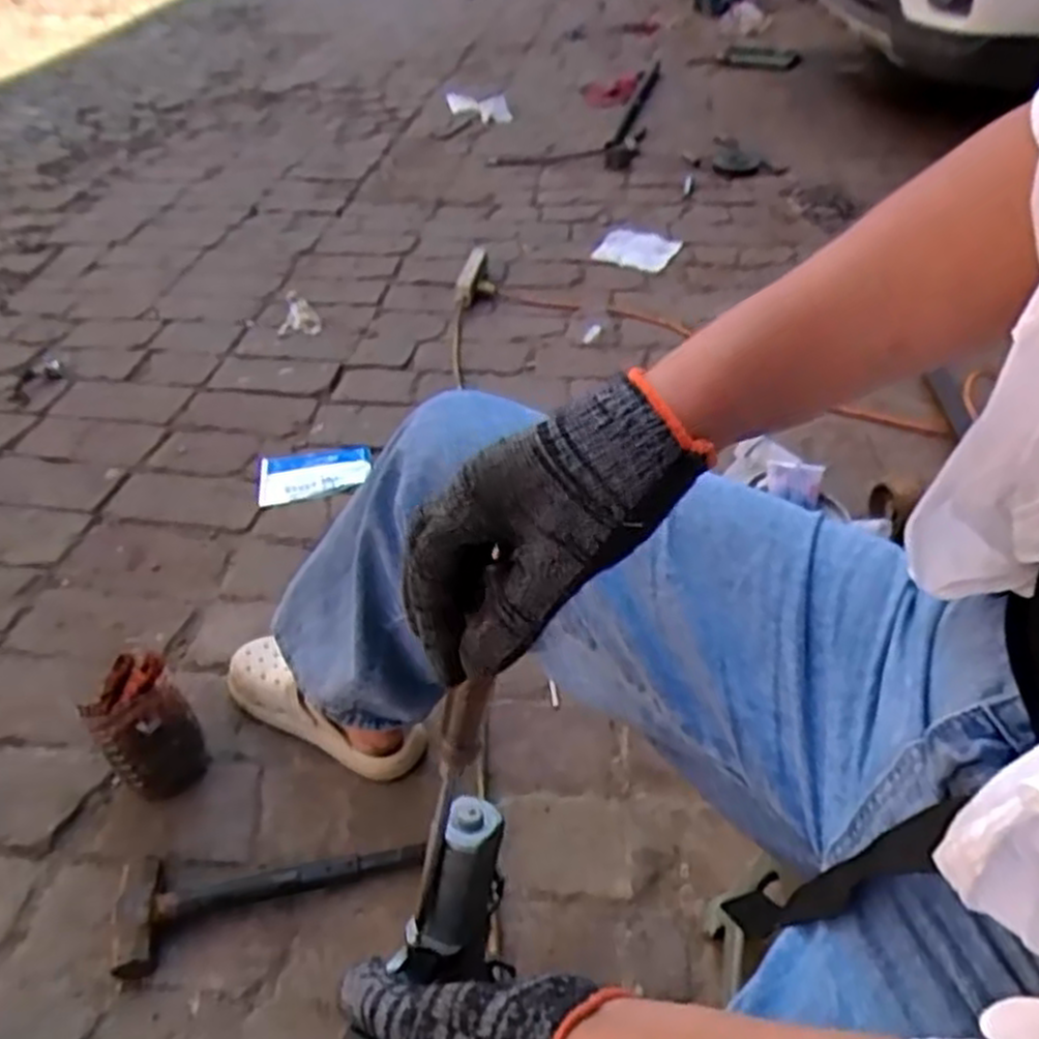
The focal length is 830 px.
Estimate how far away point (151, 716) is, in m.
0.842
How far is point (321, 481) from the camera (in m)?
1.302
